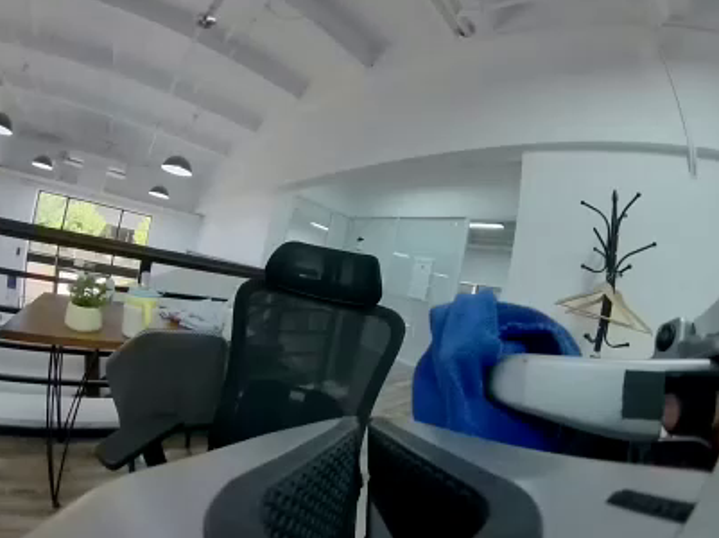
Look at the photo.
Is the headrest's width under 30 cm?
Yes
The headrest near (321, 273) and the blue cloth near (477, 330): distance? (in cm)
Just about 74 cm.
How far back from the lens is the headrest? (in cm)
Looks like 83 cm.
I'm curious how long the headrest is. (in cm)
About 35 cm.
